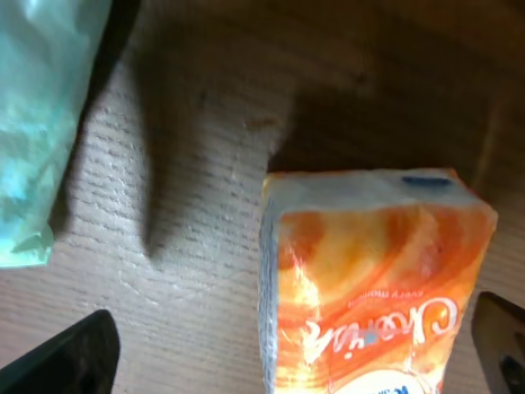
Prompt: If this photo were mirrored horizontally, which would appear on the right, the crinkled turquoise plastic packet seen at (11,46) or the crinkled orange packet seen at (376,235)? Return JSON.
Response: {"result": "the crinkled turquoise plastic packet"}

Prompt: From the camera's view, to catch the crinkled orange packet seen at (376,235) before it topples sideways into the crinkled turquoise plastic packet seen at (11,46), put the support on its left or right side? Return JSON.
Response: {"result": "left"}

Prompt: Taking the top-left corner as the origin, which would have the minimum y pixel coordinate, the crinkled orange packet seen at (376,235) or the crinkled turquoise plastic packet seen at (11,46)? Return JSON.
Response: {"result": "the crinkled turquoise plastic packet"}

